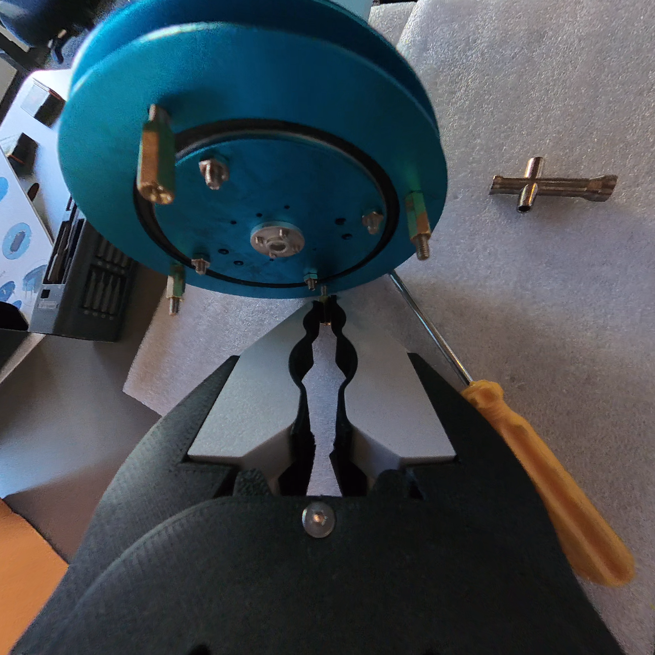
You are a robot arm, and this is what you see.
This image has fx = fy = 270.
How much distance separates the camera from the surface at (x=504, y=31)?
(A) 155 millimeters
(B) 96 millimeters
=> A
I'd like to know the distance between the surface at (x=223, y=479) and the surface at (x=504, y=31).
(A) 253 millimeters
(B) 163 millimeters
(C) 105 millimeters
=> A
From the camera's point of view, is the surface at (x=225, y=165) or the surface at (x=481, y=53) farther away?
(A) the surface at (x=225, y=165)
(B) the surface at (x=481, y=53)
=> B
The surface at (x=107, y=309) or the surface at (x=223, y=479): which one is nearer the camera?
(A) the surface at (x=107, y=309)
(B) the surface at (x=223, y=479)
=> B
Work out how far the surface at (x=139, y=370) is from the surface at (x=107, y=309).
(A) 142 millimeters
(B) 32 millimeters
(C) 87 millimeters
(D) 53 millimeters
=> D
Which is further off, the surface at (x=139, y=370) or the surface at (x=620, y=316)?
(A) the surface at (x=620, y=316)
(B) the surface at (x=139, y=370)
=> B
